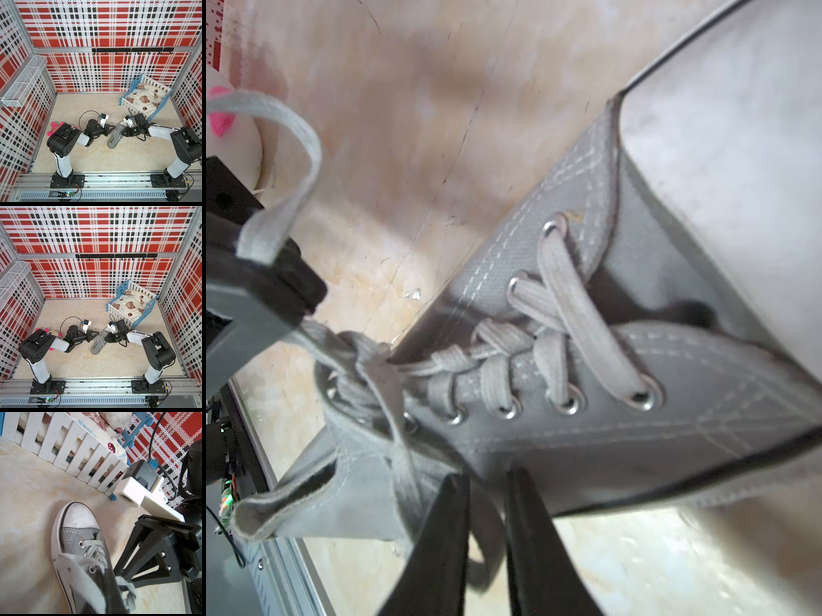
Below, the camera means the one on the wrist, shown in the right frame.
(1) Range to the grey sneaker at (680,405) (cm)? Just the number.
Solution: 7.2
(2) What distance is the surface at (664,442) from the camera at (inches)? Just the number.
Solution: 3.0
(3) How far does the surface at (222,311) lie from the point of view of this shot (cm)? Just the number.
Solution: 7.7
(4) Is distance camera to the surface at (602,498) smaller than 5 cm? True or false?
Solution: false
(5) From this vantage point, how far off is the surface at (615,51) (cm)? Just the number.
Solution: 11.7
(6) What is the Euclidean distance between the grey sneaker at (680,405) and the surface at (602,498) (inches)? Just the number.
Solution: 1.4
